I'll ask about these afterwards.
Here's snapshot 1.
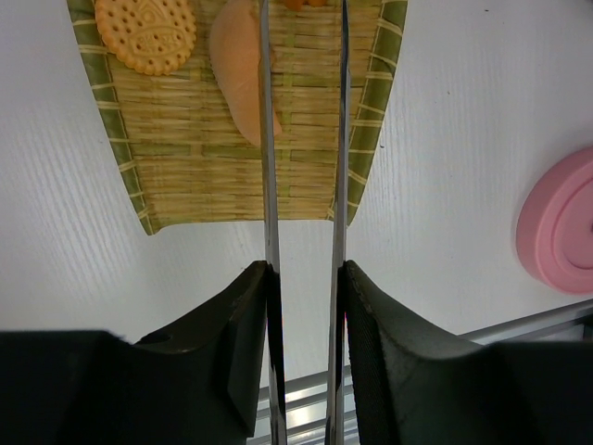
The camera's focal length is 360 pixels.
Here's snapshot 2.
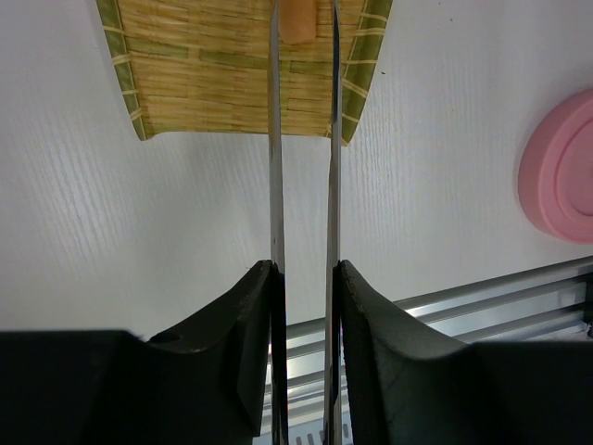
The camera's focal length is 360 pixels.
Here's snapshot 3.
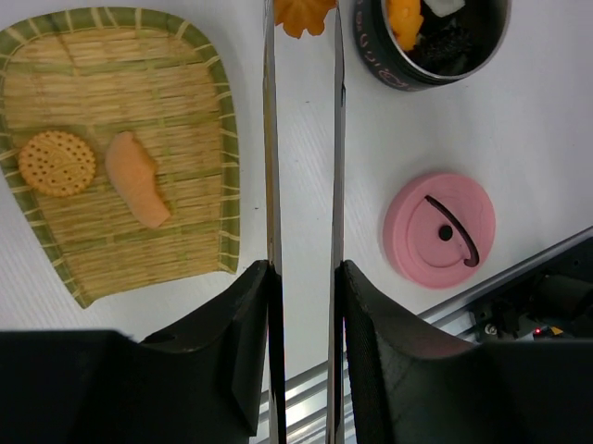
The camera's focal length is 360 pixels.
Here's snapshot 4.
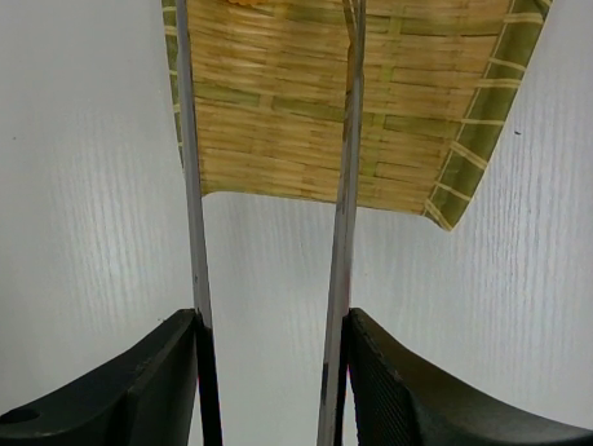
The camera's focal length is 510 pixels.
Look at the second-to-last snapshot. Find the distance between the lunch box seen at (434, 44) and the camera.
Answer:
approx. 0.31 meters
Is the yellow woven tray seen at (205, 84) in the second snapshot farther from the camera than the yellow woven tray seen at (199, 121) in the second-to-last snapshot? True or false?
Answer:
false
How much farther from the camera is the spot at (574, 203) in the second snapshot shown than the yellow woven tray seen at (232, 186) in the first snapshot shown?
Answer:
0.06 meters
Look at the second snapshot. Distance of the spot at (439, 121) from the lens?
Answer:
approx. 0.26 meters
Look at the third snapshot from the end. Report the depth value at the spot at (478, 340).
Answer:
approx. 0.33 meters
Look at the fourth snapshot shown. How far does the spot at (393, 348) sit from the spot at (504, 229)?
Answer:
approx. 0.17 meters
